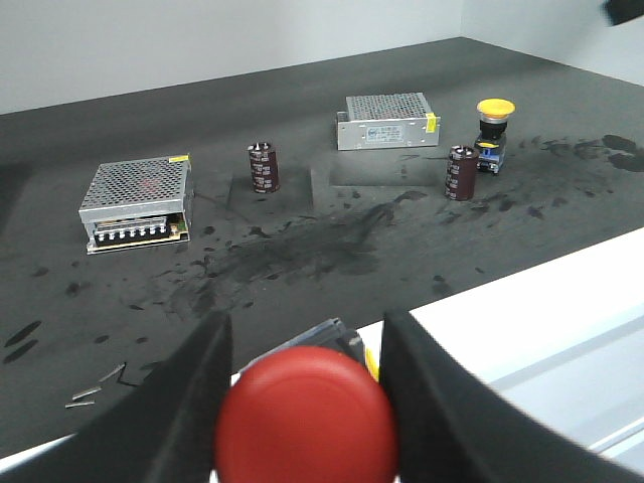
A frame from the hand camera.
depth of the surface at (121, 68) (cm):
89.5
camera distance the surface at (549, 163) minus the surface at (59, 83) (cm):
-27.9
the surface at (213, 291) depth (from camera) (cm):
42.2
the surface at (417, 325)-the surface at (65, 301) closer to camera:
surface at (417, 325)
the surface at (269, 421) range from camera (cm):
9.1
